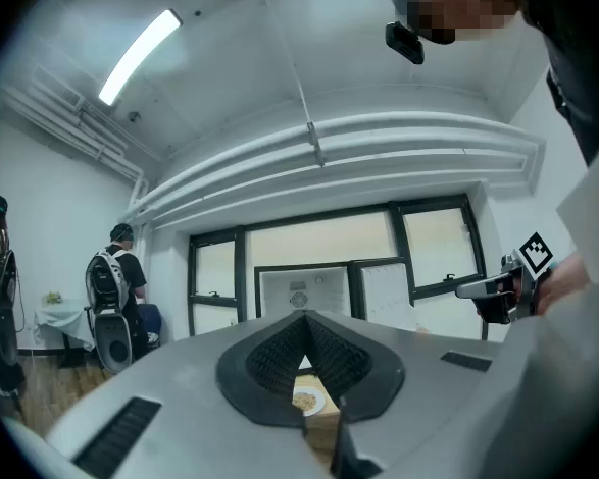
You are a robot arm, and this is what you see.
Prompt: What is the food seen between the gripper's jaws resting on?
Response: The food is on a white plate.

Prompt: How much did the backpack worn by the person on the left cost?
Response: The photo doesn't show the backpack's price, so I can't tell.

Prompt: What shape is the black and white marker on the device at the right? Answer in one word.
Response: Square

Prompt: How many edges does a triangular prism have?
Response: A triangular prism has nine edges.

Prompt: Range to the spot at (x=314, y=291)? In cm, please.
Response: 82.4 centimetres

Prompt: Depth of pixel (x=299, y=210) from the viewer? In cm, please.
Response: 147.8 centimetres

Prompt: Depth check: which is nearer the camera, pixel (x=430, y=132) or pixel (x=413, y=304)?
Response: pixel (x=430, y=132)

